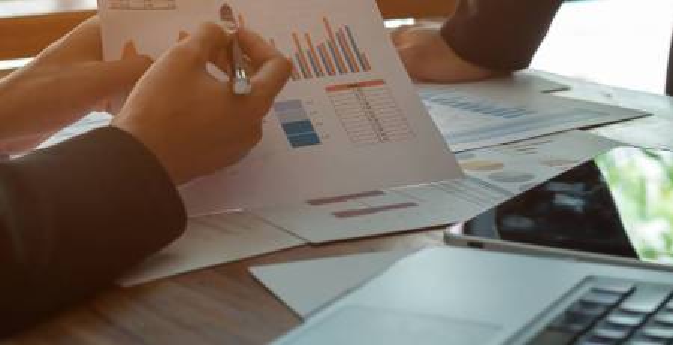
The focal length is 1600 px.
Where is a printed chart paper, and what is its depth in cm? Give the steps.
Location: (443, 194)
Edges: (269, 221), (619, 144)
Size in pixels = √((619 - 269)² + (221 - 144)²) = 358 px
Actual size ≈ 26.0 cm
Distance from the camera = focal length × actual size / size in pixels = 1600 × 26.0 / 358 = 116.2 cm
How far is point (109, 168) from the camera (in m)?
1.04
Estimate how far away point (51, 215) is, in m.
1.00
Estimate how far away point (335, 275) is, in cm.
100.8
